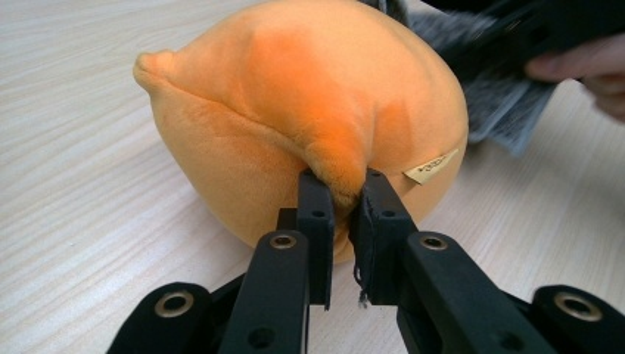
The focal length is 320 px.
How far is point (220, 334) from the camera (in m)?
0.06
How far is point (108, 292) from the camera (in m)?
0.15
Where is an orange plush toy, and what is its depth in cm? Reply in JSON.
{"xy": [308, 86], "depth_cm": 9.3}
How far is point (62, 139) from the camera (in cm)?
19.6
